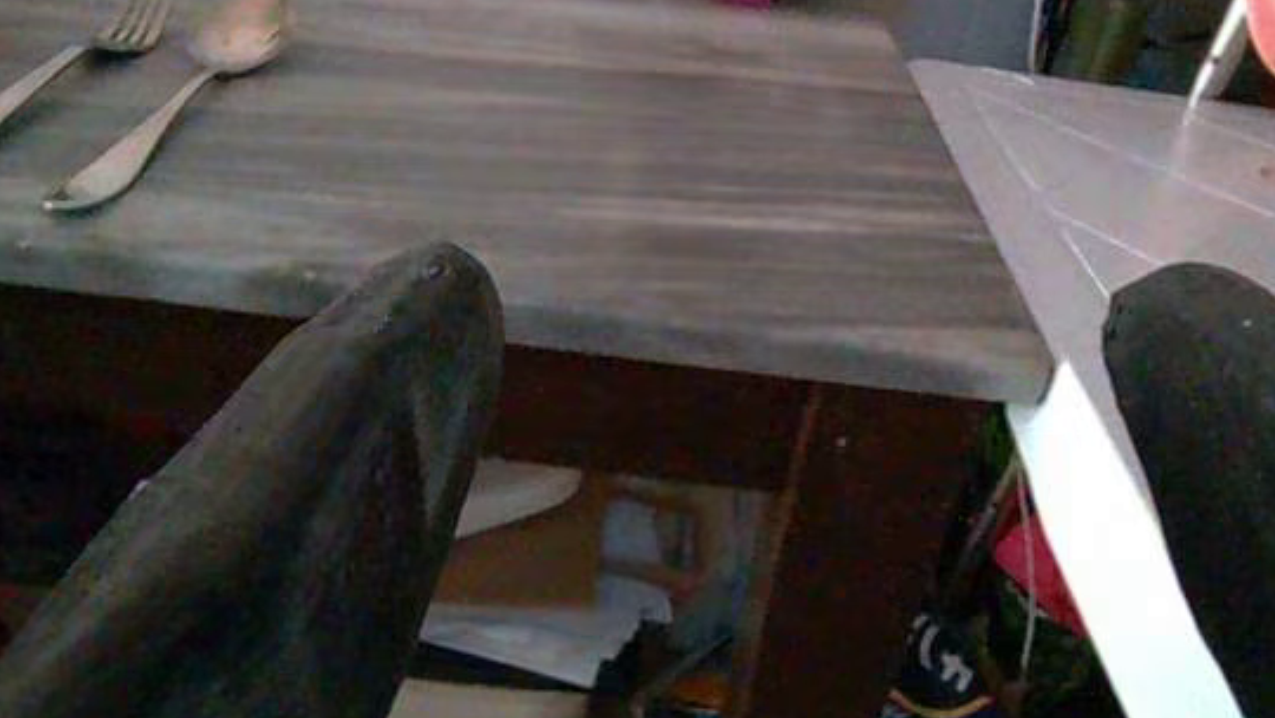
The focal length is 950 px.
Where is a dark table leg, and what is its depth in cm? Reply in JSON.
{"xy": [865, 506], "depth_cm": 34.4}
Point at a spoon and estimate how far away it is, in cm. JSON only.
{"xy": [242, 38], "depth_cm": 40.2}
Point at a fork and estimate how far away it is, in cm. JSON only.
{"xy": [131, 34], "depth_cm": 41.2}
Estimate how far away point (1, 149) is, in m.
0.318
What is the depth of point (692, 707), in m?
0.805
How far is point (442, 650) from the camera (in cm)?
70.2
